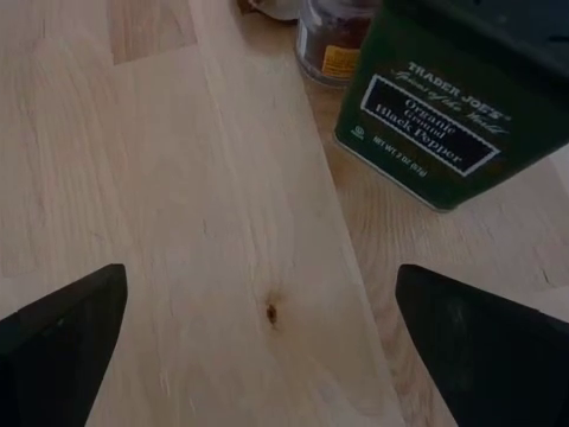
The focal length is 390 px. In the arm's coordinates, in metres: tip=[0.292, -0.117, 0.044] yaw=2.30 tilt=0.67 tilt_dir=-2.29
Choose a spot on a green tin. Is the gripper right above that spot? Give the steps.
Green tin: at (475, 94)
Going straight down, the gripper lands at: (266, 301)
Error right in the image ≈ 0.056 m
Error up in the image ≈ 0.044 m
Image right, in the arm's axes = (cos(yaw), sin(yaw)) = (cos(2.30), sin(2.30)) = (-0.666, 0.746)
Image up, in the arm's axes = (-sin(yaw), cos(yaw)) = (-0.746, -0.666)
Move = error right × image right + error up × image up = 0.056 × (-0.666, 0.746) + 0.044 × (-0.746, -0.666) = (-0.070, 0.012) m
Target = tip + move = (0.292, -0.117) + (-0.070, 0.012) = (0.222, -0.105) m
Length of the move = √((-0.070)² + 0.012²) = 0.071 m
Lined up (within 0.02 m)? 0.071 ≥ 0.02, so no
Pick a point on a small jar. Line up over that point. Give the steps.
Small jar: at (336, 19)
Going straight down, the gripper lands at: (266, 301)
Error right in the image ≈ 0.029 m
Error up in the image ≈ 0.094 m
Image right, in the arm's axes = (cos(yaw), sin(yaw)) = (cos(2.30), sin(2.30)) = (-0.666, 0.746)
Image up, in the arm's axes = (-sin(yaw), cos(yaw)) = (-0.746, -0.666)
Move = error right × image right + error up × image up = 0.029 × (-0.666, 0.746) + 0.094 × (-0.746, -0.666) = (-0.089, -0.041) m
Target = tip + move = (0.292, -0.117) + (-0.089, -0.041) = (0.203, -0.158) m
Length of the move = √((-0.089)² + (-0.041)²) = 0.098 m
Lined up to begin with (within 0.02 m)? 0.098 ≥ 0.02, so no
